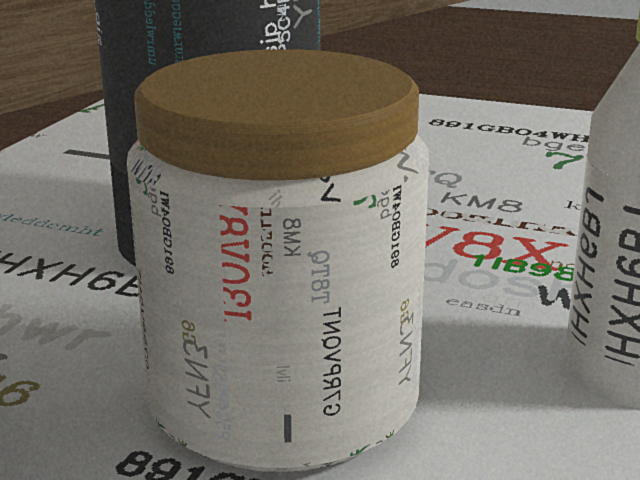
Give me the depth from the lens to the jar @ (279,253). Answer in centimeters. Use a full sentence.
In camera coordinates, the jar @ (279,253) has a depth of 25.7 centimeters.

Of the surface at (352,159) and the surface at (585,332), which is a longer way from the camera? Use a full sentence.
From the camera's viewpoint, the farther of the surface at (352,159) and the surface at (585,332) is the surface at (585,332).

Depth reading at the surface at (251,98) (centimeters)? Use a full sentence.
The distance between the lens and the surface at (251,98) is 26.8 centimeters.

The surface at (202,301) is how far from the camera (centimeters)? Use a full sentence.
Judging by eye, the surface at (202,301) is 26.8 centimeters from the camera.

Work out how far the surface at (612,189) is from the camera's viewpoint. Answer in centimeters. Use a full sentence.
From where the picture was taken, the surface at (612,189) is about 30.2 centimeters away.

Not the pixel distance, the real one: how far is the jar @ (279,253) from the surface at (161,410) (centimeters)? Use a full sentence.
The estimated distance from the surface at (161,410) to the jar @ (279,253) is 7.2 centimeters.

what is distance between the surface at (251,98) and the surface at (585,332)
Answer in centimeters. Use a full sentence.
The straight-line distance between the surface at (251,98) and the surface at (585,332) is 13.6 centimeters.

